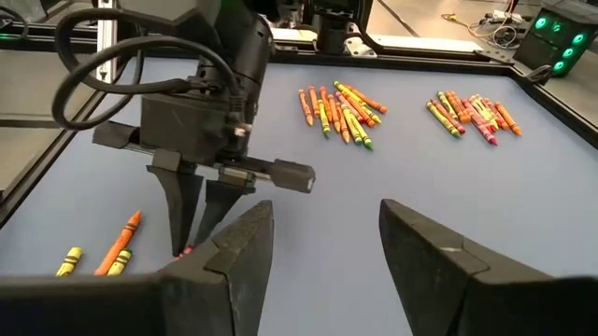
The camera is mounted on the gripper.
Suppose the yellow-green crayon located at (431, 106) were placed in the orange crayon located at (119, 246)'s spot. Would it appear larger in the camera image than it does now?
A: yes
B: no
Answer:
A
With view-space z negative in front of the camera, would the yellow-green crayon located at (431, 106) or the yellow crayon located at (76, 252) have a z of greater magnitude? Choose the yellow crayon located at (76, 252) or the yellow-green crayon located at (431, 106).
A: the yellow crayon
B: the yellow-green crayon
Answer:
B
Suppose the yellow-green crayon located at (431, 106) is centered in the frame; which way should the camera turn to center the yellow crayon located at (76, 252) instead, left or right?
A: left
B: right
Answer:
A
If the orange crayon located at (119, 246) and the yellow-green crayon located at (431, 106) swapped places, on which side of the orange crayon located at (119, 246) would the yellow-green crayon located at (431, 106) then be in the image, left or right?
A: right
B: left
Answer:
B
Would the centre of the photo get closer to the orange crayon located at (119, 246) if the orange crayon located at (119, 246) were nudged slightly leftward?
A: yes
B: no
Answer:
B
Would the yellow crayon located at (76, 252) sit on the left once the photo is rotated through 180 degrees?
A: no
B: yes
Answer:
A
